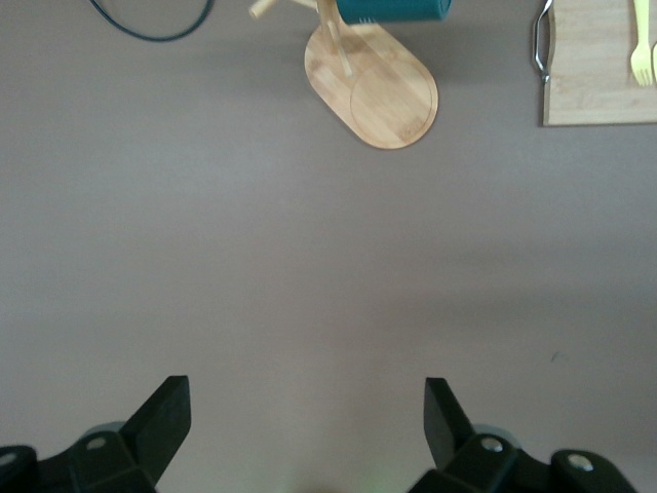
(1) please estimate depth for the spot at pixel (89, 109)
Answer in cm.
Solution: 61.8
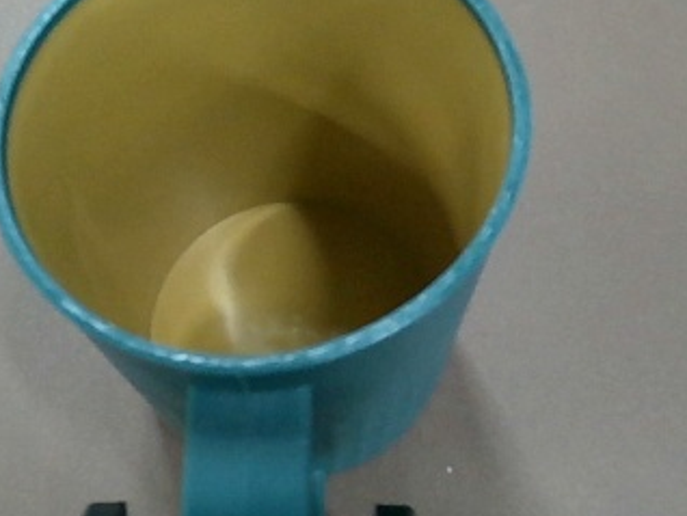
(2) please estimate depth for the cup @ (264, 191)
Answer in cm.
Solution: 22.1
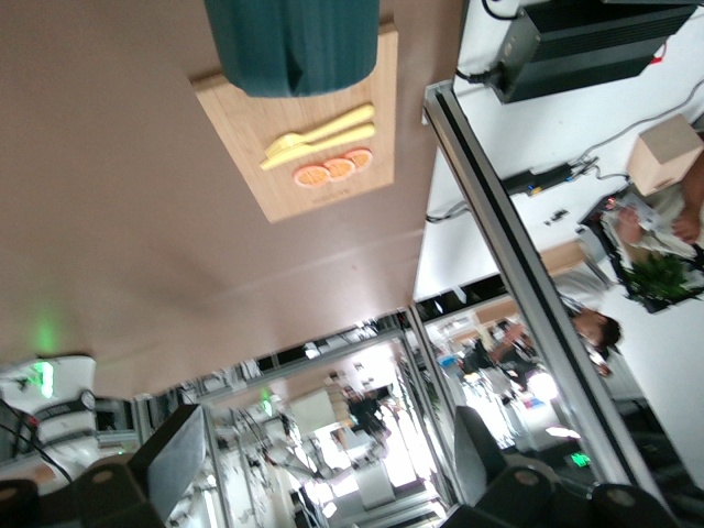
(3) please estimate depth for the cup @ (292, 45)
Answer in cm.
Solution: 16.7
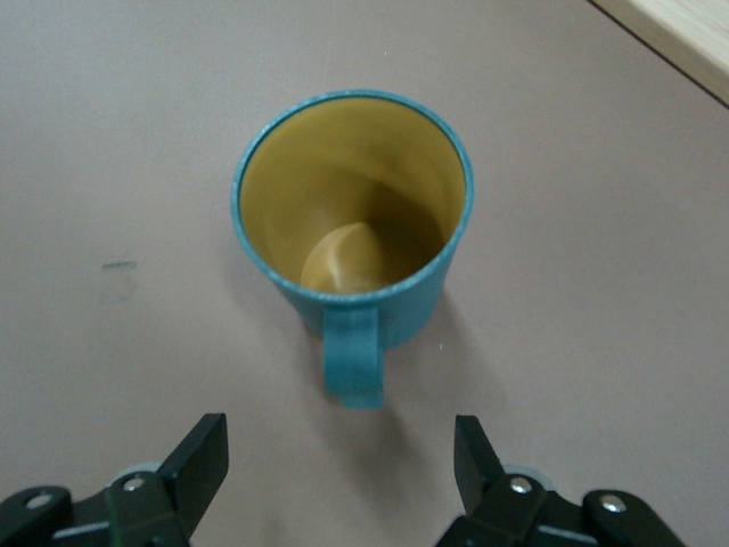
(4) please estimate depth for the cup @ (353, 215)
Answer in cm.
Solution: 24.2
